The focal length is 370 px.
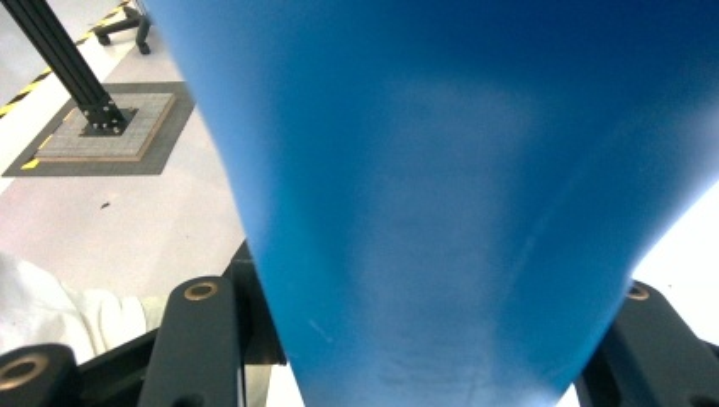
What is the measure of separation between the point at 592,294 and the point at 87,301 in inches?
17.59

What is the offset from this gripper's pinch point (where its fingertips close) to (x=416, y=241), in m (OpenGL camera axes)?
(-0.001, 0.003, 0.064)

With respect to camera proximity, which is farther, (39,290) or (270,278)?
(39,290)

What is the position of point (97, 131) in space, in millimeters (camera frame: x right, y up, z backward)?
(-1222, 344, -1713)

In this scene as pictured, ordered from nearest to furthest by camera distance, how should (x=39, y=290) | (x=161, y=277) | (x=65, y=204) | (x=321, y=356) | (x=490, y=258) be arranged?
(x=490, y=258), (x=321, y=356), (x=39, y=290), (x=161, y=277), (x=65, y=204)

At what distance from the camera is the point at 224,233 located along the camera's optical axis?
1.25 meters

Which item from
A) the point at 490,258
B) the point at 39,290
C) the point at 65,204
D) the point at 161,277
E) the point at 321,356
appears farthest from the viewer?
the point at 65,204

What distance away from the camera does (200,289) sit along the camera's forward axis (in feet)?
0.25

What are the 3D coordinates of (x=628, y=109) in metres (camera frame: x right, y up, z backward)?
(0.028, 0.010, -0.038)

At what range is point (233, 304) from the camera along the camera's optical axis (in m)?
0.07

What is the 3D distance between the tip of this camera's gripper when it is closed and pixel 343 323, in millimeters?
54

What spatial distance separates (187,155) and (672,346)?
5.560ft

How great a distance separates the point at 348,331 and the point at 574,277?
1.42 inches

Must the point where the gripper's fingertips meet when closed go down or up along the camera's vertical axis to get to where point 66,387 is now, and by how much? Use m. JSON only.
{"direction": "down", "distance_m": 0.021}

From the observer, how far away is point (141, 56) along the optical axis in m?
2.23

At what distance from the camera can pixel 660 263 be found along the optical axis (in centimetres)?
28.4

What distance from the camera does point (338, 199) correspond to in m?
0.05

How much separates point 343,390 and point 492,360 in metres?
0.03

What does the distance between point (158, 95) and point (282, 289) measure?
2.17 meters

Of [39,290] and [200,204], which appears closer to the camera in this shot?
[39,290]

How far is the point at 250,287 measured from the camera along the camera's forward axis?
0.271 feet

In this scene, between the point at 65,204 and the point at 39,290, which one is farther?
the point at 65,204

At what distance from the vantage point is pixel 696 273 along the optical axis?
0.28 meters

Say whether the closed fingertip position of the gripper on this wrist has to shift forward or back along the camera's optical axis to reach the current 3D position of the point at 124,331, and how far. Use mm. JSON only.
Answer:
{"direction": "forward", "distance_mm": 241}

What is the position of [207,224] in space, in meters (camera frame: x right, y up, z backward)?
(-0.524, -0.070, -1.282)

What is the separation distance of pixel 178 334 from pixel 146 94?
2226mm

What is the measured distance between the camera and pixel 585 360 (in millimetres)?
70
